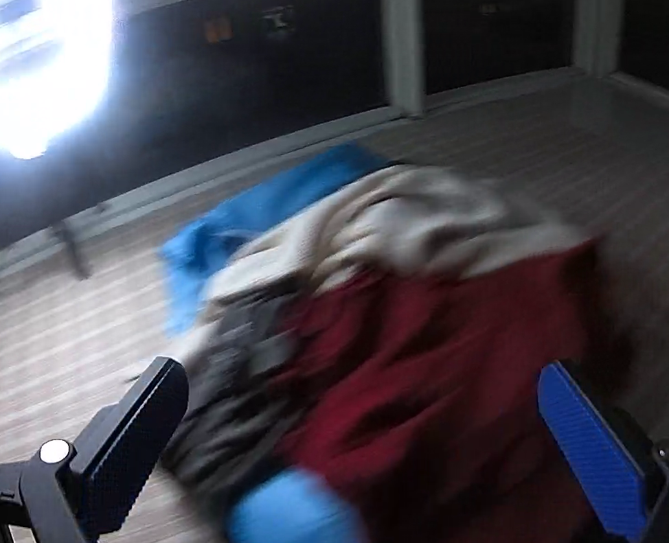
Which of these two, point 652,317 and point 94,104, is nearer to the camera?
point 652,317

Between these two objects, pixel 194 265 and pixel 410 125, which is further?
pixel 410 125

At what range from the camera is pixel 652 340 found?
1.058 feet

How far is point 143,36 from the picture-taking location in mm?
526

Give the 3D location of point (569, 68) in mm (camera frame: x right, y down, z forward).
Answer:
(651, -559, 944)

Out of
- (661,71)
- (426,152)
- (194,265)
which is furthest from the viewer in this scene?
(661,71)

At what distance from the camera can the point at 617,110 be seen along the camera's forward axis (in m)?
0.756

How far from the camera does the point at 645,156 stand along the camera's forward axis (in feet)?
1.941

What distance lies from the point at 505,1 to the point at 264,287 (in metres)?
0.863

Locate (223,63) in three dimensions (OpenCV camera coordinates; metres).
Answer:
(-0.186, -0.334, 0.613)

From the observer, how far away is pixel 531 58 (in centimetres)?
87.0

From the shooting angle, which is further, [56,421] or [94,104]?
[94,104]

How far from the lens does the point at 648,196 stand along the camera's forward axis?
502 mm

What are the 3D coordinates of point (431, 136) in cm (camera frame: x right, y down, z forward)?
(16.3, -22.9, 67.9)

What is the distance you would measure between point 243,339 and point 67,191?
53.3 centimetres

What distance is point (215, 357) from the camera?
28.9 centimetres

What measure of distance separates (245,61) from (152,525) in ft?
2.146

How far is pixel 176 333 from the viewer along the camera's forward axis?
0.402 meters

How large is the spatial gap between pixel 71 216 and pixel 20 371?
1.047 ft

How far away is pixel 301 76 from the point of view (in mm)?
686

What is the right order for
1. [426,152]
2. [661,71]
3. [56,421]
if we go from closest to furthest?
1. [56,421]
2. [426,152]
3. [661,71]

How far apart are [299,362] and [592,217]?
0.432 metres
